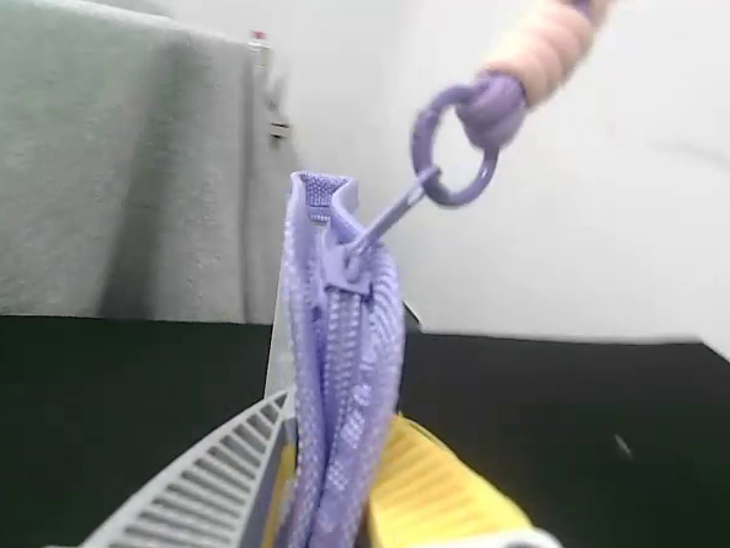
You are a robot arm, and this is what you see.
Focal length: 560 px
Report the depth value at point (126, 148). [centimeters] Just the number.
46.8
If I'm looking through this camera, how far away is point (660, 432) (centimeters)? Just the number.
50.1
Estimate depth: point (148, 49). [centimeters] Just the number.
45.1
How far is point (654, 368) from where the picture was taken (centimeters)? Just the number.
61.0
